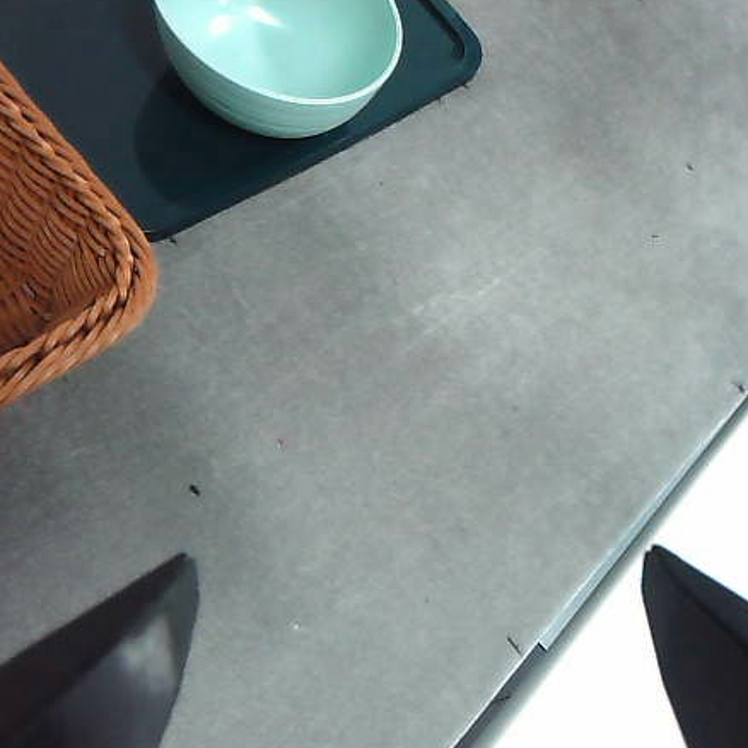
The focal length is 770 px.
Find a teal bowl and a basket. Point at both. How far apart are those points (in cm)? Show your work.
Teal bowl: pixel (286, 55), depth ≈ 43.3 cm
Basket: pixel (28, 265), depth ≈ 32.2 cm
Gap across the image ≈ 16.0 cm
Depth gap = 43.3 - 32.2 = 11.1 cm
Total distance = √(gap across the image² + depth gap²) = √(16.0² + 11.1²) = 19.5 cm
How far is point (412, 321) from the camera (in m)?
0.401
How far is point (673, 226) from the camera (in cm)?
50.0
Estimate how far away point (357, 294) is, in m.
0.395
